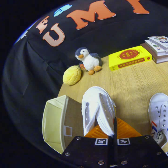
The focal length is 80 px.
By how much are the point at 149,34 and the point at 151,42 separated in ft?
0.45

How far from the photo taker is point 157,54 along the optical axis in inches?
8.83

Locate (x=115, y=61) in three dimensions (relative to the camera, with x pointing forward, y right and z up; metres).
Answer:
(0.415, 0.176, 0.162)

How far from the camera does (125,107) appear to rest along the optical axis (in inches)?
9.90

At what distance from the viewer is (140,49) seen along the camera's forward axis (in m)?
0.35

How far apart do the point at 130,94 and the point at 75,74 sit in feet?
1.32

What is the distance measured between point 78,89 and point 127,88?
32.5 cm

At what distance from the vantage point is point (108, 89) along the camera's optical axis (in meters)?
0.36

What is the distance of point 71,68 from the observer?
1.875 ft

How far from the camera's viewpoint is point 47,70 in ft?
3.18

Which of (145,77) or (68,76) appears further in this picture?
(68,76)

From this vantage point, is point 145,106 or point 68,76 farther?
point 68,76

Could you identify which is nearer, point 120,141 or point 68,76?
point 120,141

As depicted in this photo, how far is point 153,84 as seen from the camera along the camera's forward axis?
0.21 metres

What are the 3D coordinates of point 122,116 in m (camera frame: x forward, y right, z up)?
(0.237, 0.137, -0.143)

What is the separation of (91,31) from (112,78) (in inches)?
19.50

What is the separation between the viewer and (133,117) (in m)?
0.21

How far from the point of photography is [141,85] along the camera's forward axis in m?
0.26

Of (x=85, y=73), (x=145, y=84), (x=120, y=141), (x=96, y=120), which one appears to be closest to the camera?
(x=120, y=141)

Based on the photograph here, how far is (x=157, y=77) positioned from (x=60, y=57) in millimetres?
979

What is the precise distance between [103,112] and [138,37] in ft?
2.12

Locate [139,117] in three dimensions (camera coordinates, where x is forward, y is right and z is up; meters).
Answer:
(0.189, 0.179, -0.138)

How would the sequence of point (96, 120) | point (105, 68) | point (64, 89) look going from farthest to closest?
1. point (64, 89)
2. point (105, 68)
3. point (96, 120)
